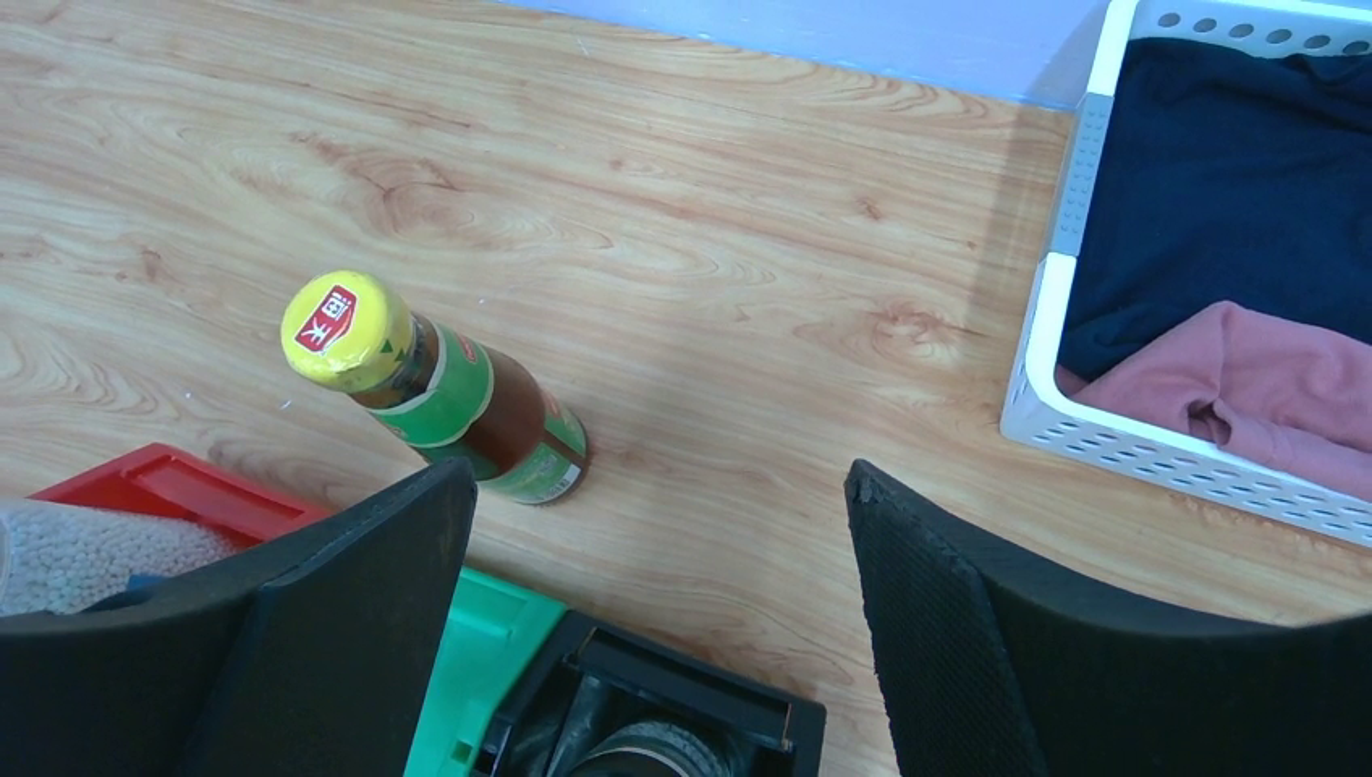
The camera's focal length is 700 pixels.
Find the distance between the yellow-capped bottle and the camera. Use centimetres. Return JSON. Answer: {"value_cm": 22.4}
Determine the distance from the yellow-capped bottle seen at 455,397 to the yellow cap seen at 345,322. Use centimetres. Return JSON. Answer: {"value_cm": 4.7}
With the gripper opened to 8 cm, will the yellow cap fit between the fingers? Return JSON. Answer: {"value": true}
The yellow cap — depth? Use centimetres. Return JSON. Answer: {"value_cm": 18.5}
